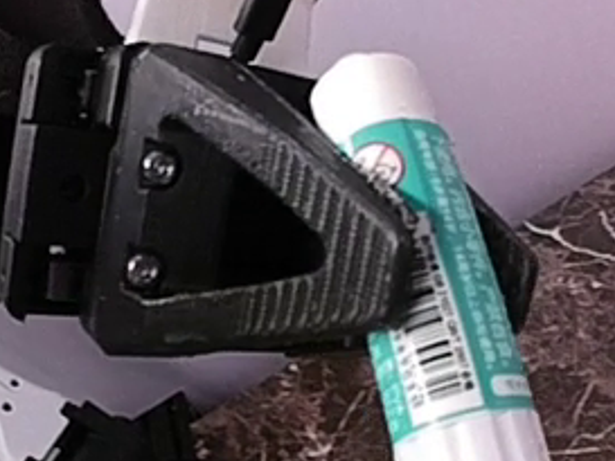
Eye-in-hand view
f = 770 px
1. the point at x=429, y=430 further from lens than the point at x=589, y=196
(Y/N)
N
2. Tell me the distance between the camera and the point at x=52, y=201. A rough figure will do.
6 inches
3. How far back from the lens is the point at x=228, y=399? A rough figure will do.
27 inches
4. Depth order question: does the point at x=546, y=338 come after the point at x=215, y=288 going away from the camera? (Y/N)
Y
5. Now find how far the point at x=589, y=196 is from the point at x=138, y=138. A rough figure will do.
23 inches
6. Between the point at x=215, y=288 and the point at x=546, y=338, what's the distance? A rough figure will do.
17 inches
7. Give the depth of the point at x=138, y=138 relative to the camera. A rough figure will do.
6 inches
